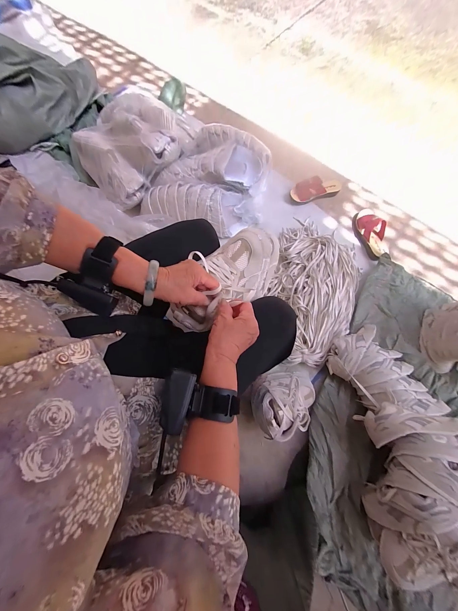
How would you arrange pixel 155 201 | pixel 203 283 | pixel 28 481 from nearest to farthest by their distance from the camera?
pixel 28 481 → pixel 203 283 → pixel 155 201

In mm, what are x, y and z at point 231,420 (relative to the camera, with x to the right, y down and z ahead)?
(3, 134, 261)

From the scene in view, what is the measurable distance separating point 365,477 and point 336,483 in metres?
0.114

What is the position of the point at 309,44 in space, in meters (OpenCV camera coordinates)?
(0.470, -1.527, 1.315)

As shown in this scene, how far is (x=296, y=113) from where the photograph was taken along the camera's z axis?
161.3 cm

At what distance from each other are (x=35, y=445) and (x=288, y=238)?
0.895 metres

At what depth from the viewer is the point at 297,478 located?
0.672 metres

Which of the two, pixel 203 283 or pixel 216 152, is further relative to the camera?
pixel 216 152

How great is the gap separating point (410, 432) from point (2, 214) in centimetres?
81.4

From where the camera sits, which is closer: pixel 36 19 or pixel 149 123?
pixel 149 123

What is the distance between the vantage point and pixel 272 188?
96.9 cm

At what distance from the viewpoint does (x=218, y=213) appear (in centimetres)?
80.9

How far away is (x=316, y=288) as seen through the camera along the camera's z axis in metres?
0.759

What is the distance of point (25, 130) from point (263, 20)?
1560mm

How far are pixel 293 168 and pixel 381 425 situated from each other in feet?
3.195

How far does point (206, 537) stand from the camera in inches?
7.35

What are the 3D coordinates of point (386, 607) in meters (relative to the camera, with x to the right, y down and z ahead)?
(0.419, 0.805, 0.598)

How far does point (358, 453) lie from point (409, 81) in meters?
1.927

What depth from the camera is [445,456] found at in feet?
1.655

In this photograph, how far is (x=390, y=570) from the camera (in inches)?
21.07

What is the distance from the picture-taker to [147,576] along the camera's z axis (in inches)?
6.61

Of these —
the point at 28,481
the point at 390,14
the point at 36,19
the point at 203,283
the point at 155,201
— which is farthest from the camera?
the point at 390,14

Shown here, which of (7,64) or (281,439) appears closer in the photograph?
(281,439)
